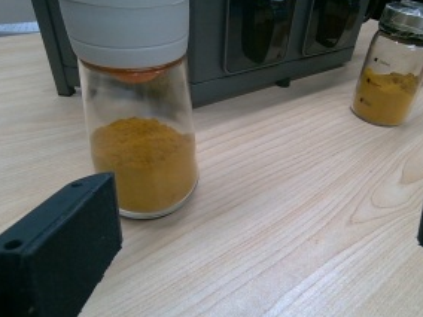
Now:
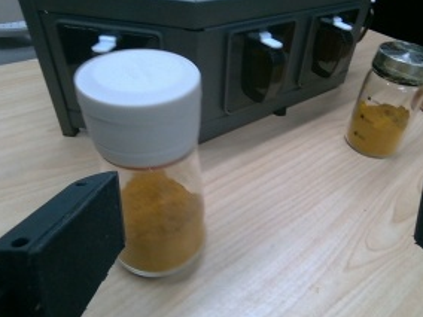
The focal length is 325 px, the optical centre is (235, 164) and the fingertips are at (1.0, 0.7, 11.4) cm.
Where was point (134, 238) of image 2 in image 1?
[116, 166]
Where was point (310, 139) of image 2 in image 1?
[314, 107]
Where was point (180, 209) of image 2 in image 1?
[169, 143]
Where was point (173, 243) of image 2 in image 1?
[159, 174]
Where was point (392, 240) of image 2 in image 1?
[400, 199]
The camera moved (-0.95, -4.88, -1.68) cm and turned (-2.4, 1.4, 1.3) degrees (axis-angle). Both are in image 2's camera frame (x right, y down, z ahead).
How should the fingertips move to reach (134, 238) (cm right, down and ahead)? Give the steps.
In image 1: (116, 166)
Lens distortion: small
With the camera's turn undone = (116, 166) rotated by (2.4, -1.4, -1.3) degrees = (107, 155)
Disparity in y = 155 - 238 = -83 px
Pixels from centre = 155 - 164 = -9 px
Depth = (focal length × move down - pixels from centre × move ahead) / disparity = (325 × (-4.88) - (-9) × (-1.68)) / (-83) = (-1586 - 15.12) / (-83) = -1601.12 / (-83) = 19.3 cm
Right of the camera = (x - centre x) × depth / focal length = (134 - 235) × 19.3 / 325 = -6.0 cm
Down from the camera = (y - centre y) × depth / focal length = (238 - 164) × 19.3 / 325 = 4.4 cm
Offset = (right, down, depth) - fingertips = (-6.0, 4.4, 19.3) - (1.0, 0.7, 11.4) = (-7.0, 3.7, 7.9) cm
Would the fingertips close on that exact spot? no
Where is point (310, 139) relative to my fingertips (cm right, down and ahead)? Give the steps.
In image 1: (314, 107)
Lens distortion: small
With the camera's turn undone = (314, 107) rotated by (2.4, -1.4, -1.3) degrees = (305, 92)
Disparity in y = 92 - 139 = -47 px
Pixels from centre = 92 - 164 = -72 px
Depth = (focal length × move down - pixels from centre × move ahead) / disparity = (325 × (-4.88) - (-72) × (-1.68)) / (-47) = (-1586 - 120.96) / (-47) = -1706.96 / (-47) = 36.3 cm
Right of the camera = (x - centre x) × depth / focal length = (310 - 235) × 36.3 / 325 = 8.4 cm
Down from the camera = (y - centre y) × depth / focal length = (139 - 164) × 36.3 / 325 = -2.8 cm
Offset = (right, down, depth) - fingertips = (8.4, -2.8, 36.3) - (1.0, 0.7, 11.4) = (7.4, -3.5, 24.9) cm
Would the fingertips close on that exact spot? no
